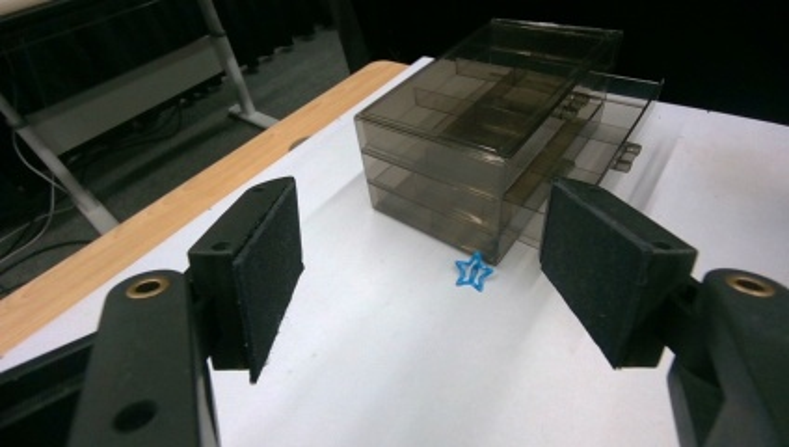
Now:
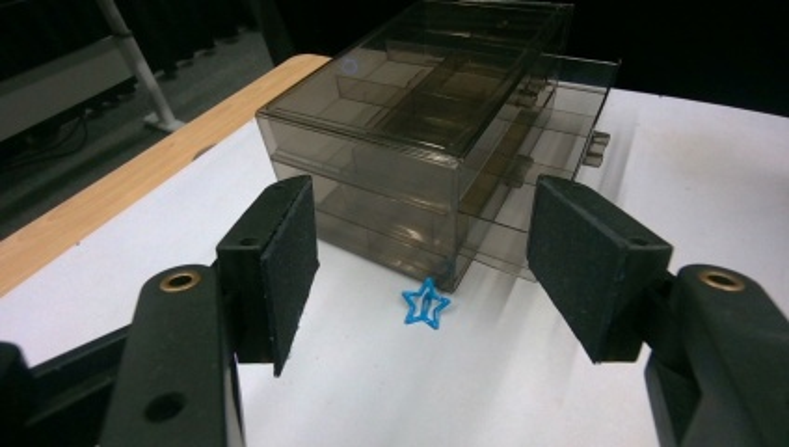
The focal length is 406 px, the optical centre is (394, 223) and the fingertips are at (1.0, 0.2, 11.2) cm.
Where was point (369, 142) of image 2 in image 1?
[437, 143]
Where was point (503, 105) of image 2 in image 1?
[547, 117]
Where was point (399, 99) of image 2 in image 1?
[464, 109]
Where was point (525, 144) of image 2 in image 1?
[569, 150]
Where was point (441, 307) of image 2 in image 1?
[486, 275]
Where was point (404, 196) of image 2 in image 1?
[463, 186]
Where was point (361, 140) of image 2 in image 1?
[432, 141]
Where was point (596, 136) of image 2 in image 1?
[629, 146]
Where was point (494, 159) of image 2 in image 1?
[538, 161]
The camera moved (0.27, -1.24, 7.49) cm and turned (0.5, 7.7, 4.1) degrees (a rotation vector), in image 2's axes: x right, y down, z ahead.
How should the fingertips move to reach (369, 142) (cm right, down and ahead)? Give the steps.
In image 1: (437, 143)
Lens distortion: small
With the camera's turn undone = (437, 143) rotated by (-0.5, -7.7, -4.1) degrees = (377, 146)
Disparity in x = 377 - 369 = 8 px, too small to triangulate
Depth ≈ 21.3 cm
Right of the camera = (x - centre x) · depth / focal length = (369 - 394) · 21.3 / 406 = -1.3 cm
Down from the camera = (y - centre y) · depth / focal length = (142 - 223) · 21.3 / 406 = -4.2 cm
Offset = (right, down, depth) - fingertips = (-1.3, -4.2, 21.3) - (1.0, 0.2, 11.2) = (-2.3, -4.4, 10.1) cm
Is that point where the fingertips would close? no
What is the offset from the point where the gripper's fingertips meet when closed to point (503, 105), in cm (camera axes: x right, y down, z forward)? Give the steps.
In image 1: (547, 117)
Lens distortion: small
With the camera's turn undone = (547, 117) rotated by (-0.5, -7.7, -4.1) degrees = (480, 116)
Disparity in x = 480 - 503 = -23 px
Pixels from centre = 480 - 394 = 86 px
Depth = (focal length · move right - pixels from centre · move ahead) / disparity = (406 · 0.27 - 86 · 7.49) / (-23) = (109.62 - 644.14) / (-23) = -534.52 / (-23) = 23.2 cm
Right of the camera = (x - centre x) · depth / focal length = (503 - 394) · 23.2 / 406 = 6.2 cm
Down from the camera = (y - centre y) · depth / focal length = (105 - 223) · 23.2 / 406 = -6.7 cm
Offset = (right, down, depth) - fingertips = (6.2, -6.7, 23.2) - (1.0, 0.2, 11.2) = (5.2, -6.9, 12.0) cm
Is that point where the fingertips would close? no
